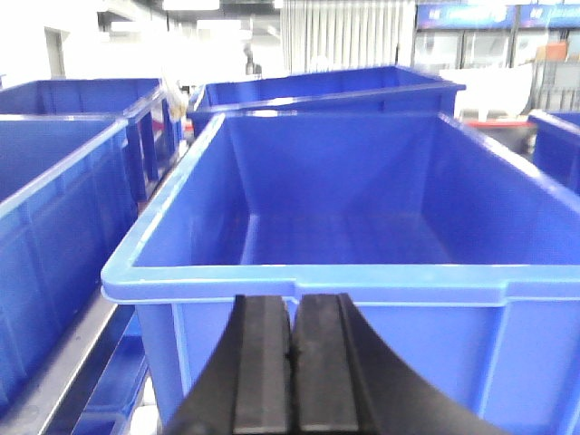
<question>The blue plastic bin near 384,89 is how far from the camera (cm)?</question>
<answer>103.0cm</answer>
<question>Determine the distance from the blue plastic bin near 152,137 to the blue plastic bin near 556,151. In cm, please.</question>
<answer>66.1cm</answer>
